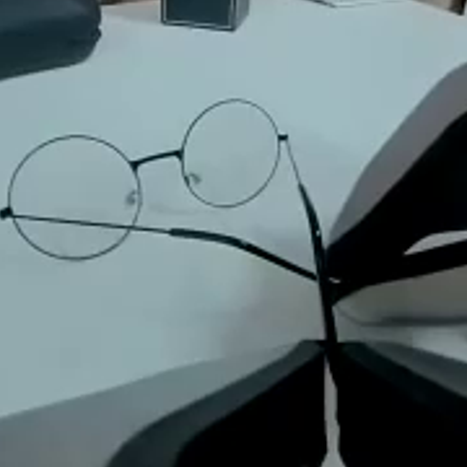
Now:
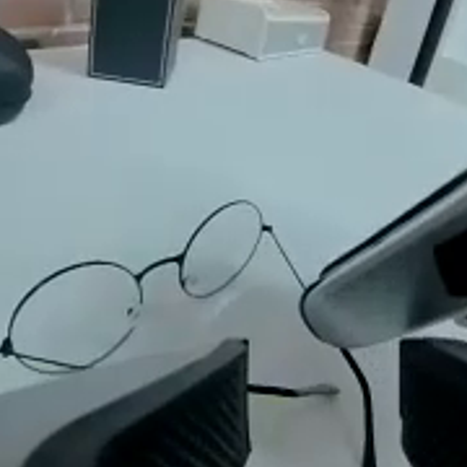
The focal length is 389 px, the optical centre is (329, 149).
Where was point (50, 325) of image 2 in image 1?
[82, 228]
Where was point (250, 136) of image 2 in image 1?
[316, 72]
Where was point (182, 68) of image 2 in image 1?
[257, 15]
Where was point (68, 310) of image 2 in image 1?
[102, 216]
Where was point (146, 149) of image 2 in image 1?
[208, 82]
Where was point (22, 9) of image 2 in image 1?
out of view
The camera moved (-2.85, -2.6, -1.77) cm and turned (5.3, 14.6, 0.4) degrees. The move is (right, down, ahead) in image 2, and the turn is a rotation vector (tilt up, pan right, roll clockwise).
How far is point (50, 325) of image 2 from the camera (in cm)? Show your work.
Match in image 1: (82, 228)
Lens distortion: too large to triangulate
Depth ≈ 14.1 cm
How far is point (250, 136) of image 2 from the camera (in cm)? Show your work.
Match in image 1: (316, 72)
Lens distortion: small
Without the rotation = (316, 72) rotated by (-5.3, -14.6, -0.4) degrees = (214, 107)
Disparity in x = 214 - 250 = -36 px
Pixels from centre = 214 - 329 = -115 px
Depth = (focal length × move right - pixels from centre × move ahead) / disparity = (389 × (-2.85) - (-115) × (-1.77)) / (-36) = (-1108.65 - 203.55) / (-36) = -1312.2 / (-36) = 36.5 cm
